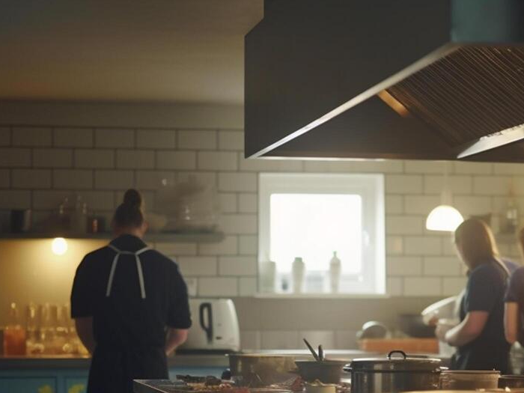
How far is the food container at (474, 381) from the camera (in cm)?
334.2
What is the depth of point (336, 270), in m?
8.133
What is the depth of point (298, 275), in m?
8.070
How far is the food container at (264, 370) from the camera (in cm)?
441.0
